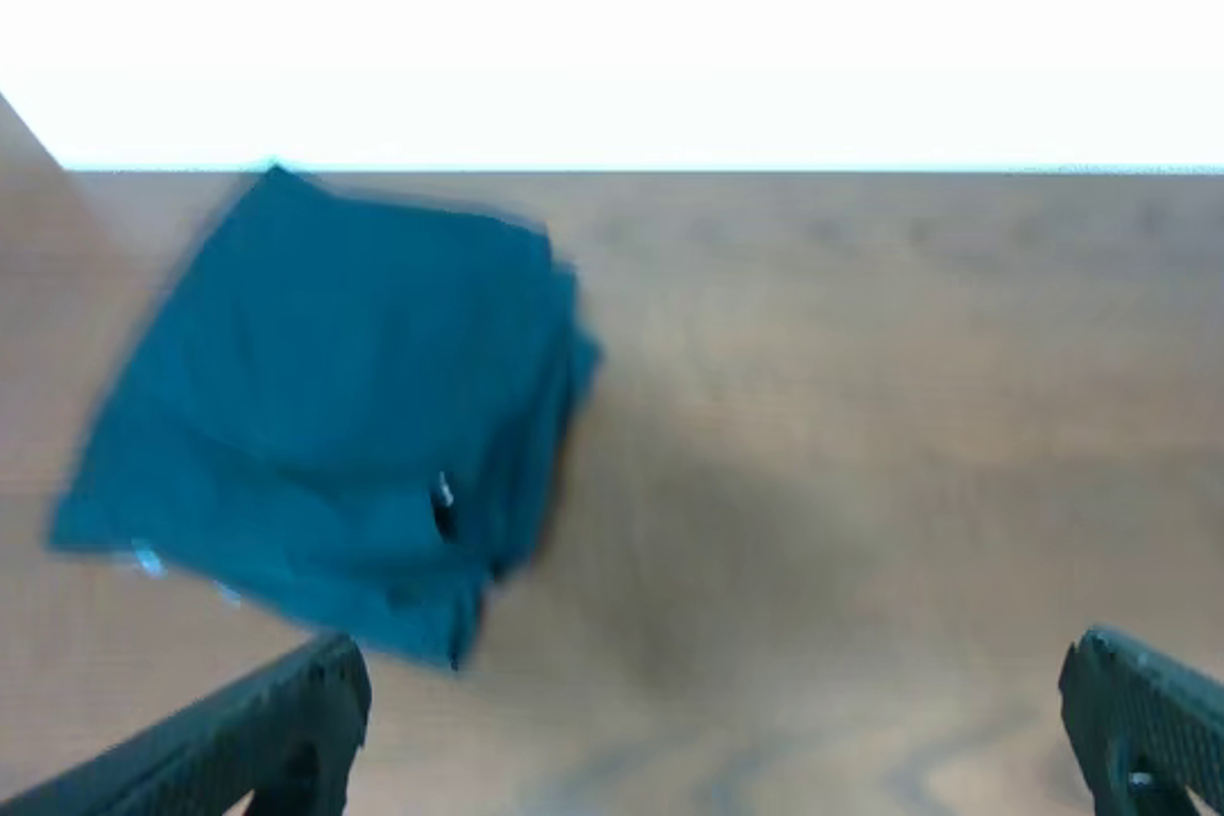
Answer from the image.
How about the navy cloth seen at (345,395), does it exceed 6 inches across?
Yes.

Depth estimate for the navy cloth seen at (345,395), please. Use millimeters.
451 millimeters.

